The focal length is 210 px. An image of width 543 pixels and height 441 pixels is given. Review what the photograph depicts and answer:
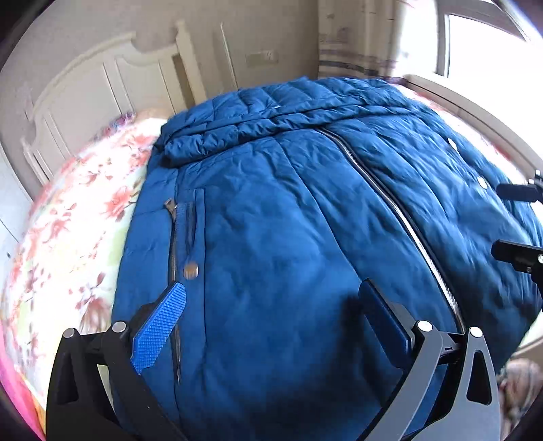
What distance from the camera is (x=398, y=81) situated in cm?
46.9

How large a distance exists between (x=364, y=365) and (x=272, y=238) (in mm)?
106

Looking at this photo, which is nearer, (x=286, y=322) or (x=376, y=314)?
(x=376, y=314)

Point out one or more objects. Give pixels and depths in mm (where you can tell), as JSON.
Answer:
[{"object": "floral bedsheet", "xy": [68, 237]}, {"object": "bright window", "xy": [492, 40]}, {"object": "zipped side pocket", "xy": [179, 231], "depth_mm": 173}, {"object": "cream wooden headboard", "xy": [101, 85]}]

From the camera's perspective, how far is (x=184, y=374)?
0.097m

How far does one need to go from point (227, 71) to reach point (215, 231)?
3.742 feet

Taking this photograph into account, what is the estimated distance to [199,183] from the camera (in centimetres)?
21.1

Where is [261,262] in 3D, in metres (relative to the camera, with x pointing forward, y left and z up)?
(0.140, 0.008, -0.025)

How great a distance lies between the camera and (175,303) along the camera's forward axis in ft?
0.335

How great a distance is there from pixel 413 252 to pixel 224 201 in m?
0.159

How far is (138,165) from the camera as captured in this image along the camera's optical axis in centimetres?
33.3

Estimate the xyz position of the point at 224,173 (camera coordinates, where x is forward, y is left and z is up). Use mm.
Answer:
(211, 50, 53)

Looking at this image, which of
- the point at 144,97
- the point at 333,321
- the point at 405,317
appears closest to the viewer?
the point at 405,317

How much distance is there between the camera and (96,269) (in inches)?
7.19

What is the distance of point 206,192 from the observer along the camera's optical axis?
0.197 metres

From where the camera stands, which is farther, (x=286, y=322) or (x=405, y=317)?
(x=286, y=322)

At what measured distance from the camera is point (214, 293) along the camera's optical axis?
132mm

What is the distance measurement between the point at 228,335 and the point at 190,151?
8.52 inches
